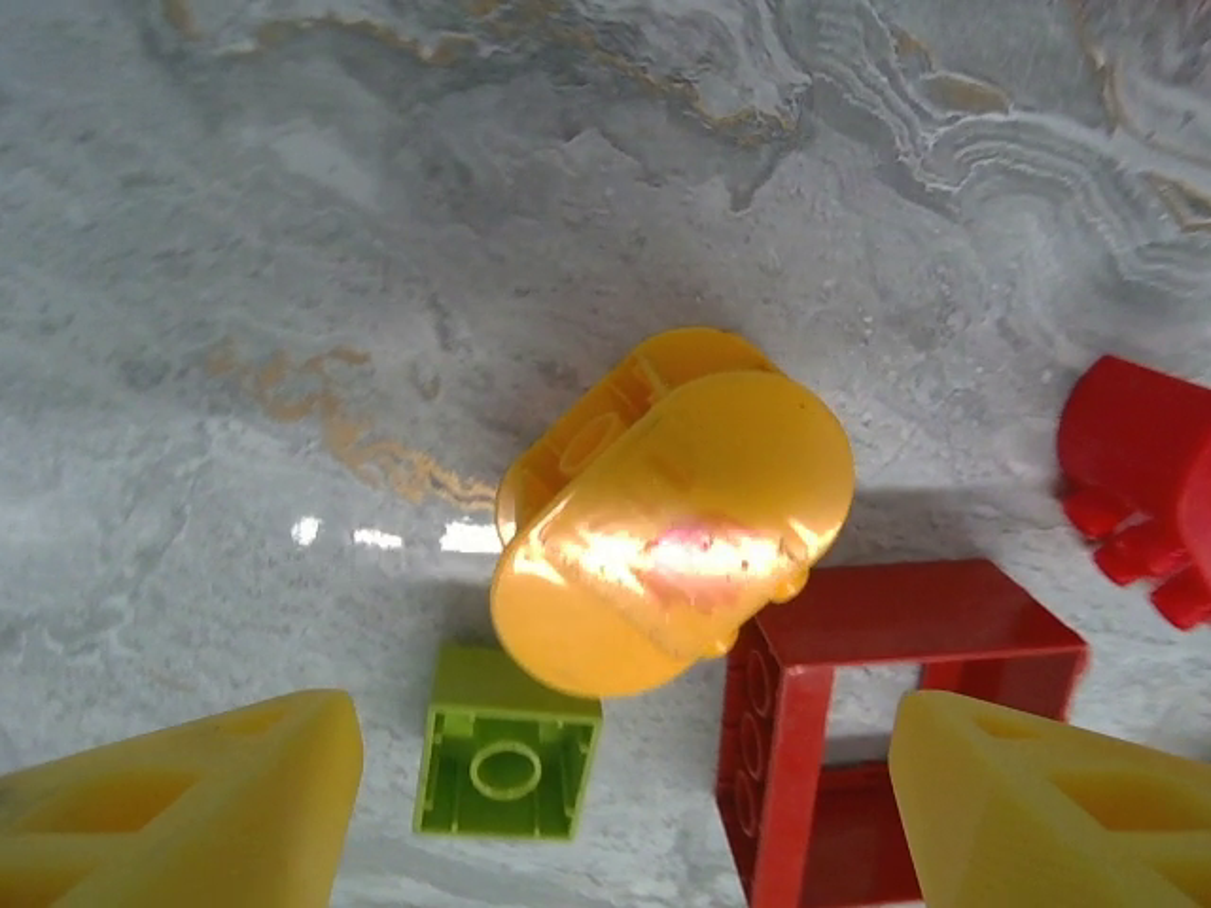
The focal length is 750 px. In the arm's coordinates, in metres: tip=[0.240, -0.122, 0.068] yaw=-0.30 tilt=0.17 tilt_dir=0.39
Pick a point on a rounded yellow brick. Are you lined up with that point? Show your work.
Rounded yellow brick: at (672, 515)
Spot straight below the gripper: (603, 620)
Gap right in the image ~ 0.010 m
Gap up in the image ~ 0.018 m
Image right, in the arm's axes = (cos(yaw), sin(yaw)) = (cos(-0.30), sin(-0.30)) = (0.955, -0.296)
Image up, in the arm's axes = (-sin(yaw), cos(yaw)) = (0.296, 0.955)
Move = gap right * image right + gap up * image up = 0.010 * (0.955, -0.296) + 0.018 * (0.296, 0.955) = (0.015, 0.014) m
Goal = tip + move = (0.240, -0.122) + (0.015, 0.014) = (0.255, -0.108) m
Distance to move = sqrt(0.015**2 + 0.014**2) = 0.021 m
Lined up (within 0.02 m)? 0.021 >= 0.02, so no
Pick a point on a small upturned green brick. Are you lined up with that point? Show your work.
Small upturned green brick: at (508, 767)
Spot straight below the gripper: (603, 620)
Gap right in the image ~ -0.018 m
Gap up in the image ~ -0.041 m
Image right, in the arm's axes = (cos(yaw), sin(yaw)) = (cos(-0.30), sin(-0.30)) = (0.955, -0.296)
Image up, in the arm's axes = (-sin(yaw), cos(yaw)) = (0.296, 0.955)
Move = gap right * image right + gap up * image up = -0.018 * (0.955, -0.296) + (-0.041) * (0.296, 0.955) = (-0.029, -0.034) m
Goal = tip + move = (0.240, -0.122) + (-0.029, -0.034) = (0.211, -0.156) m
Distance to move = sqrt((-0.029)**2 + (-0.034)**2) = 0.045 m
Lined up (within 0.02 m)? 0.045 >= 0.02, so no
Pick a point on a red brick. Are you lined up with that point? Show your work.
Red brick: at (1145, 488)
Spot straight below the gripper: (603, 620)
Gap right in the image ~ 0.098 m
Gap up in the image ~ 0.014 m
Image right, in the arm's axes = (cos(yaw), sin(yaw)) = (cos(-0.30), sin(-0.30)) = (0.955, -0.296)
Image up, in the arm's axes = (-sin(yaw), cos(yaw)) = (0.296, 0.955)
Move = gap right * image right + gap up * image up = 0.098 * (0.955, -0.296) + 0.014 * (0.296, 0.955) = (0.098, -0.016) m
Goal = tip + move = (0.240, -0.122) + (0.098, -0.016) = (0.338, -0.138) m
Distance to move = sqrt(0.098**2 + (-0.016)**2) = 0.099 m
Lined up (within 0.02 m)? 0.099 >= 0.02, so no
